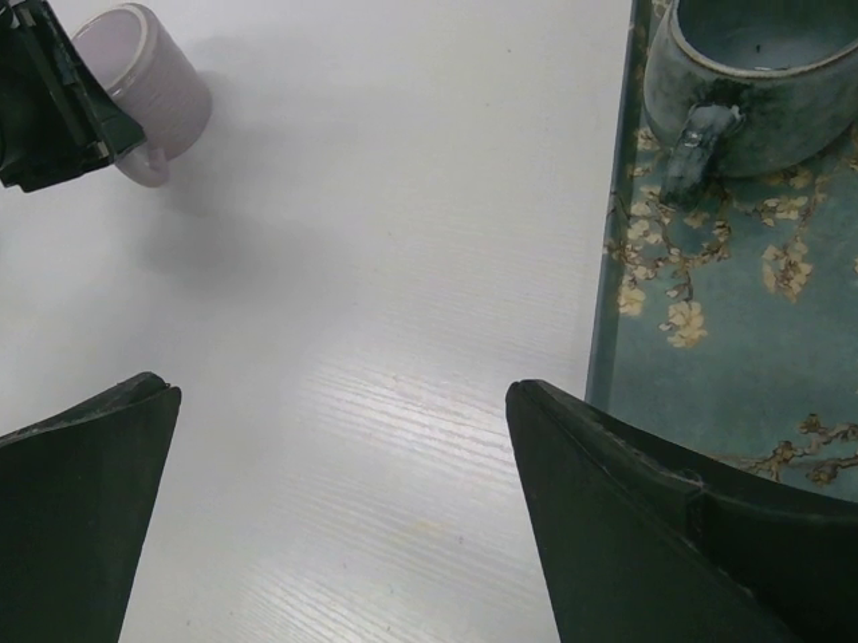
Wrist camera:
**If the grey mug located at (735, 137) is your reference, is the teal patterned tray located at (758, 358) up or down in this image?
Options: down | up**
down

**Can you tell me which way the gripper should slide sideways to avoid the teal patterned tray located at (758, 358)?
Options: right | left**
left

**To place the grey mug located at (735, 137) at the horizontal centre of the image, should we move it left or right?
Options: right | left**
left

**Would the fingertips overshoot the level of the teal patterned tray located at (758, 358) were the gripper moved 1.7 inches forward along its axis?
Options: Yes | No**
No

